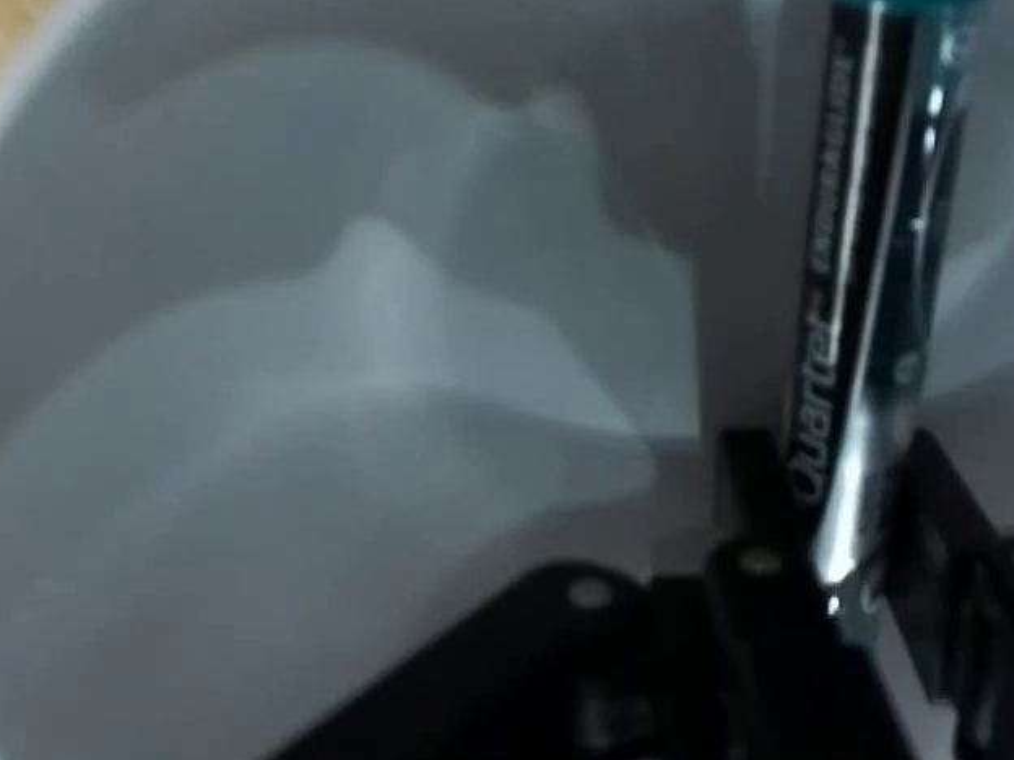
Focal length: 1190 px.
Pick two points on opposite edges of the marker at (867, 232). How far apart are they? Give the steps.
True size ≈ 1.5 cm
Opposite edges: (807, 223), (941, 245)
Size in pixels = √((941 − 807)² + (245 − 223)²) = 136 px
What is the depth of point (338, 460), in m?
0.160
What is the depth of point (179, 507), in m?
0.135
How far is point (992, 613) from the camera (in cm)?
12.0
